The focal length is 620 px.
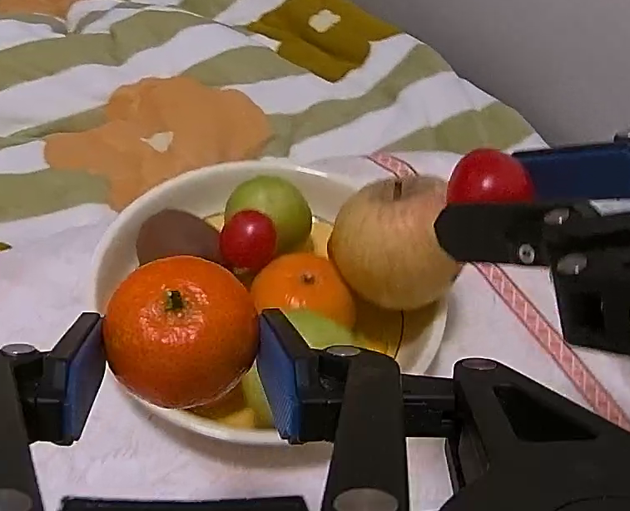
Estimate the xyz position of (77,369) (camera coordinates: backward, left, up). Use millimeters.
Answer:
(-112, 45, -23)

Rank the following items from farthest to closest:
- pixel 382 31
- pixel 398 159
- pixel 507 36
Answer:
pixel 507 36
pixel 382 31
pixel 398 159

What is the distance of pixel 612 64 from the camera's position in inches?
33.54

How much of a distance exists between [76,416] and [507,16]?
3.469ft

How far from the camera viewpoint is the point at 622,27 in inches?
31.79

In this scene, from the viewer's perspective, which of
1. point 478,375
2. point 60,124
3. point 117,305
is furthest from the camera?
point 60,124

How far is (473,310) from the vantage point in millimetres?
378

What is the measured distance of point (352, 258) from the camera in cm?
30.7

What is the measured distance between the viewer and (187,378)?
0.442 ft

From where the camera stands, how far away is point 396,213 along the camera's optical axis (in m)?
0.29

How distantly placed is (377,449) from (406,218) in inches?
8.60

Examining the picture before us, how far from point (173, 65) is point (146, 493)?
0.67m

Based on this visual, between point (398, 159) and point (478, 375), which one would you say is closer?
point (478, 375)

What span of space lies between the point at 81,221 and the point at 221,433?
437 millimetres

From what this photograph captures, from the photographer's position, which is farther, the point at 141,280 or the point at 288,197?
the point at 288,197

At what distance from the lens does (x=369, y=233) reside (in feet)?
0.98

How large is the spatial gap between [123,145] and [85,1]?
1.463 ft

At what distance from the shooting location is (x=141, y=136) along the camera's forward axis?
73.6 cm

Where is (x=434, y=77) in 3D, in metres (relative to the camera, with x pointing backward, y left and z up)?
(-0.794, -0.164, 0.230)

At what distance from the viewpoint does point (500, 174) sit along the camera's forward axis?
18.6 cm

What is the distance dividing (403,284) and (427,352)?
4.1 cm

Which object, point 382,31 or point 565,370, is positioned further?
point 382,31

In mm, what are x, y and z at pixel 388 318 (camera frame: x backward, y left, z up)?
(-360, -43, -37)
